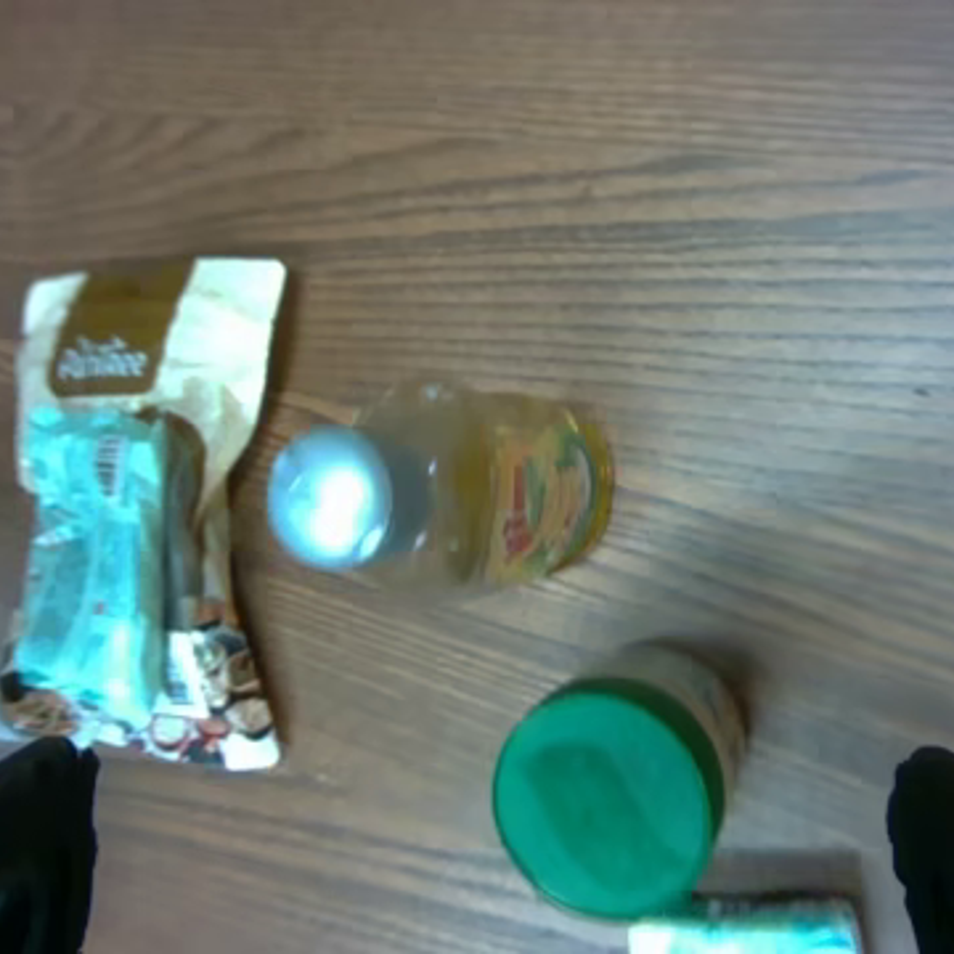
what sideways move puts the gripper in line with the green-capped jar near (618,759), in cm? Right: 2.9cm
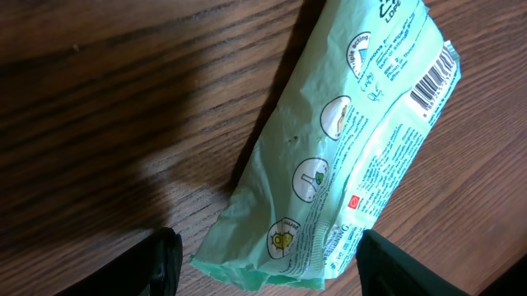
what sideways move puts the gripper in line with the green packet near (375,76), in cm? Right: 3.8cm
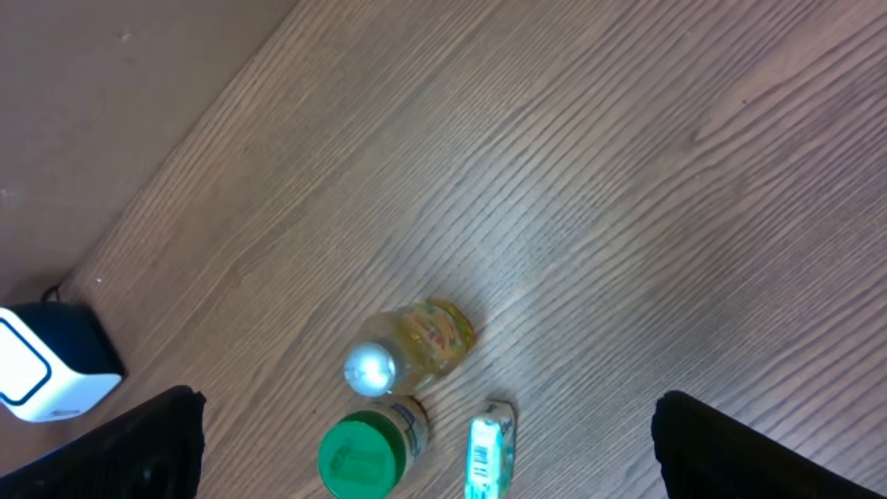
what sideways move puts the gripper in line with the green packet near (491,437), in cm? Right: 3.9cm
